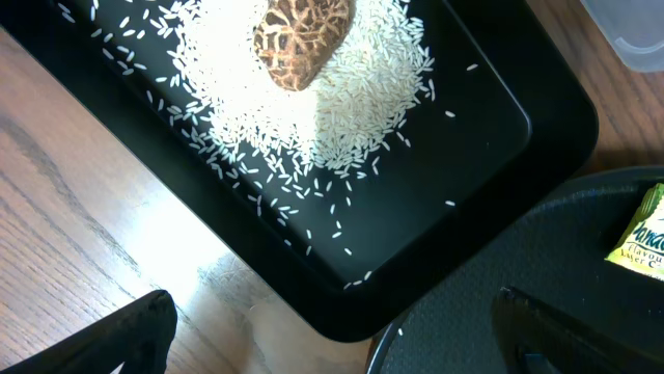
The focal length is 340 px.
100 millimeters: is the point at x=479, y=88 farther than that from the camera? yes
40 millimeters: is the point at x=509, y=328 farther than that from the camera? yes
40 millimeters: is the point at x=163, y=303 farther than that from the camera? yes
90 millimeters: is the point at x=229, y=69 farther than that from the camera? yes
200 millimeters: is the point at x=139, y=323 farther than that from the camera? no
